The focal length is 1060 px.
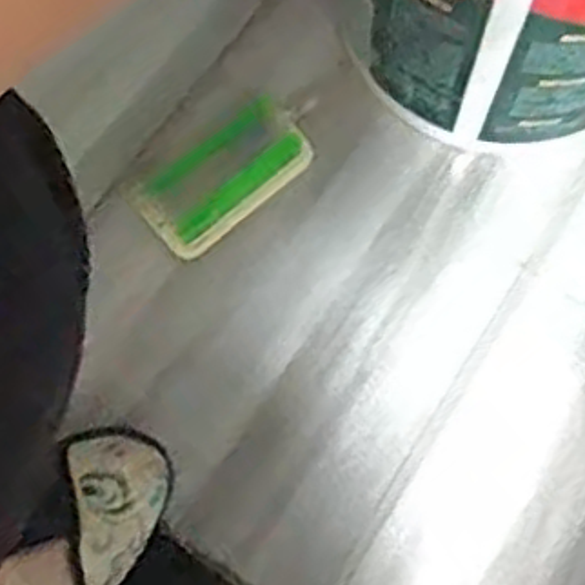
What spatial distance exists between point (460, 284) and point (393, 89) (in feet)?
0.502

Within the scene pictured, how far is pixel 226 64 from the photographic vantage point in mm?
842

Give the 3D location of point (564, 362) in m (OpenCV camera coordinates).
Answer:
(0.196, 0.049, 0.771)

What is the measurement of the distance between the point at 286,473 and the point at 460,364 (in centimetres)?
14.5

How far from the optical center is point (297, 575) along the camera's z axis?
740mm

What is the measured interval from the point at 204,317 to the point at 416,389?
0.164 metres

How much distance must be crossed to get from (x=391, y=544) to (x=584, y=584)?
13.0cm

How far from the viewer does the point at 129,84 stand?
2.444ft

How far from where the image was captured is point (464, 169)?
31.67 inches

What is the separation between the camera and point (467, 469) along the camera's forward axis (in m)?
0.756

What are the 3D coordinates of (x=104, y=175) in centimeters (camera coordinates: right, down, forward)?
(-14.0, -8.8, 79.2)

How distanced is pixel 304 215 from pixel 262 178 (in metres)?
0.042

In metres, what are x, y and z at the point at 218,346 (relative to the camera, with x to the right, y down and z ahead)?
(-0.053, 0.037, 0.789)

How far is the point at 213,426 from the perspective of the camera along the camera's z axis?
772 mm

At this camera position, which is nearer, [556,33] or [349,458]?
[556,33]

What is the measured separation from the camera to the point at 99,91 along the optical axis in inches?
28.19

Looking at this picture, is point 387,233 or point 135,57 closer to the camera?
point 135,57

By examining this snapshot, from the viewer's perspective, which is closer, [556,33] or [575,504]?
[556,33]

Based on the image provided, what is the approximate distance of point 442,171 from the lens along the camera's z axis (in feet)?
2.644

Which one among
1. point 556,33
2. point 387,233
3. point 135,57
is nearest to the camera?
point 556,33

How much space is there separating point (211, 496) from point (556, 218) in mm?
321

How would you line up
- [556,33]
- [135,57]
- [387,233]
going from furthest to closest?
[387,233]
[135,57]
[556,33]

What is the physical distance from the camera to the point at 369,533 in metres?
0.747
